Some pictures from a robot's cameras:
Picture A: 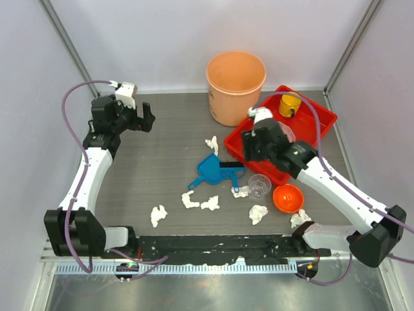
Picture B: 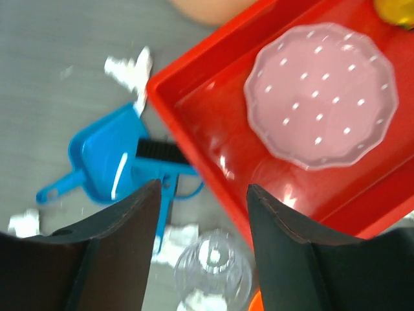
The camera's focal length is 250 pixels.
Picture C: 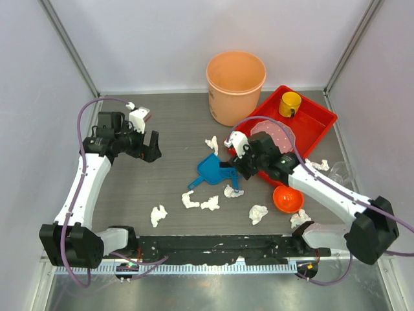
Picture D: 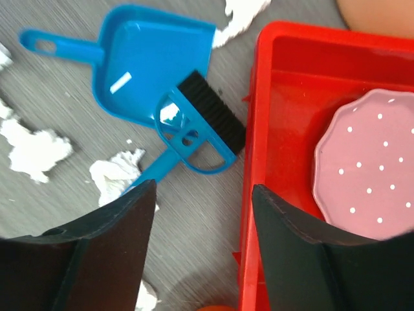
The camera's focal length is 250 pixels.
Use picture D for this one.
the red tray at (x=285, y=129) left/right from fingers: right: 0.093 m
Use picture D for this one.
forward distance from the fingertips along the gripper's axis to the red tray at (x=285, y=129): 0.134 m
